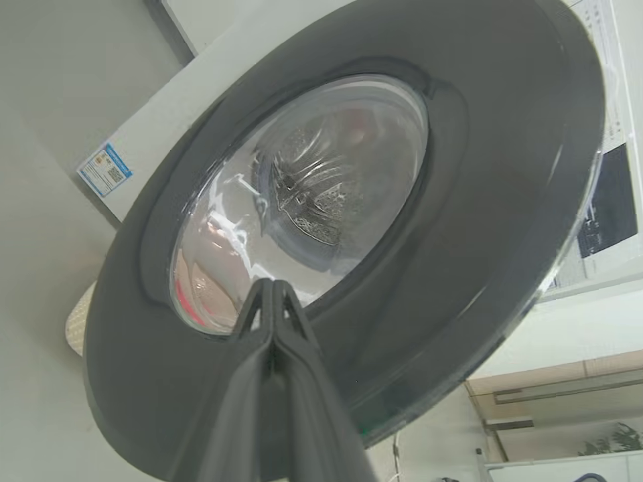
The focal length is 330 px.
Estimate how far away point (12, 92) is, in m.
0.533
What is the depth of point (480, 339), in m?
0.104
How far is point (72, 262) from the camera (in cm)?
54.8
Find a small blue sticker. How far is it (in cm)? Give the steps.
Location: (104, 169)
Endpoints: (92, 155), (117, 186)
Size in the image = √((117 − 92)² + (186 − 155)²) = 40 px
True size ≈ 6.8 cm
Depth = focal length × true size ÷ size in the image = 330 × 6.8 ÷ 40 = 56.1 cm
